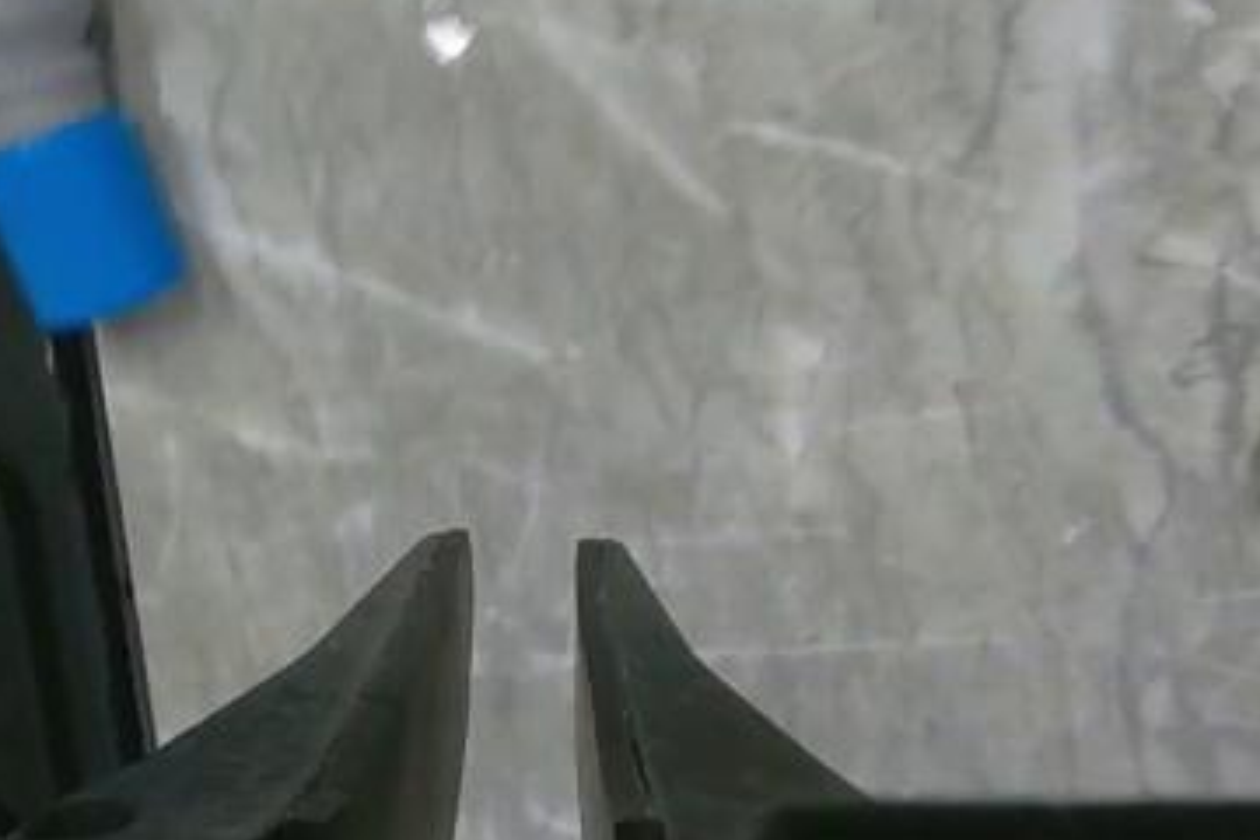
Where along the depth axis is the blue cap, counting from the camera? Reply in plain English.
The depth is 23.0 cm.
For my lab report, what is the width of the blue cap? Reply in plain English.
I'd say 2.7 cm.
